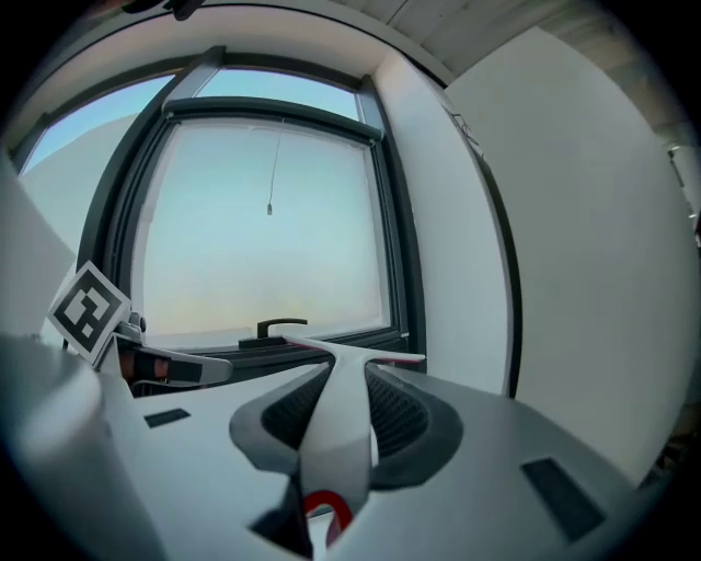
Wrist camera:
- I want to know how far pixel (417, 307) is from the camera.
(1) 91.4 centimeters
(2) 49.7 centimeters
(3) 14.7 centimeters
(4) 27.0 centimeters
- (2)
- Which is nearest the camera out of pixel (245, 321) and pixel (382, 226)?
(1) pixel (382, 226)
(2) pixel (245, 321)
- (2)
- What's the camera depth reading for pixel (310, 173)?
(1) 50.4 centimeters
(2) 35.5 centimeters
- (1)
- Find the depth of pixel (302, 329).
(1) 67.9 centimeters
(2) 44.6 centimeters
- (2)
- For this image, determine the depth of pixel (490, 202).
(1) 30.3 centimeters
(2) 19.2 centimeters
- (1)
